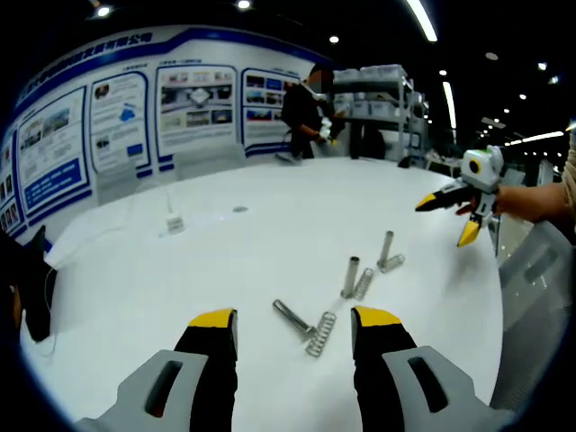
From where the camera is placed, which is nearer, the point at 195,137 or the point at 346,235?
the point at 346,235

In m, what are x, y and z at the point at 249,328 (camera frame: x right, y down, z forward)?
(-0.044, 0.116, 0.178)

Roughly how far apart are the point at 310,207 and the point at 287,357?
0.381 m

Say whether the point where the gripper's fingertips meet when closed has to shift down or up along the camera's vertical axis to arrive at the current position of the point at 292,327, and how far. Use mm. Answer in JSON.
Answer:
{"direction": "down", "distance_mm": 55}

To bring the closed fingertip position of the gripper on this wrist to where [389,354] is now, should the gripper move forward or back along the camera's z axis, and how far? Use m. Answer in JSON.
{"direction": "back", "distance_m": 0.060}

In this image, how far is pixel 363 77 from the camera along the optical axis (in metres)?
1.910

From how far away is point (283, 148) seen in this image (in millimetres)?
2489

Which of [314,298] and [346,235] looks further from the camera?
[346,235]

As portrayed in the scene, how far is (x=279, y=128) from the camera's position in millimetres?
2339

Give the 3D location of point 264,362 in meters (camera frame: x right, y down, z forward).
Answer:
(-0.025, 0.133, 0.143)

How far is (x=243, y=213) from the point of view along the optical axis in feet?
1.477

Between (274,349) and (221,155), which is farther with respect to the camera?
(221,155)

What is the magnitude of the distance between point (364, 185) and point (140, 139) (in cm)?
197.9

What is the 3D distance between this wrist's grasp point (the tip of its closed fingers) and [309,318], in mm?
93

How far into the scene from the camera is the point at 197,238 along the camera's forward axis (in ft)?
1.132

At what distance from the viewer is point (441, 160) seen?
154.82 inches

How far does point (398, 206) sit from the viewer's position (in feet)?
1.650

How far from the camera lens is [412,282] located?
0.751 feet

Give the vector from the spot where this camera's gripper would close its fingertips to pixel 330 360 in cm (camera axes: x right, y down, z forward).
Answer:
(3.4, 7.4, 2.8)

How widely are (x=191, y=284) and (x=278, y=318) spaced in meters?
0.132

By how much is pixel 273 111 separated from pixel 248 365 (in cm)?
257.9

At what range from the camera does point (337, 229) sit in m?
0.381

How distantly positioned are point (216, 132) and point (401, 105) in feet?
6.944

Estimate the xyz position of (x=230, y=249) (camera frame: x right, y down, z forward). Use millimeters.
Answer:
(-102, 50, 313)

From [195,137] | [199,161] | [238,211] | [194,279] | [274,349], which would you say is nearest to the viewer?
[274,349]

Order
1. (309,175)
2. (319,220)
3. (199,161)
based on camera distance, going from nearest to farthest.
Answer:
1. (319,220)
2. (309,175)
3. (199,161)

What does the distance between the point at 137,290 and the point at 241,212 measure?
0.987 ft
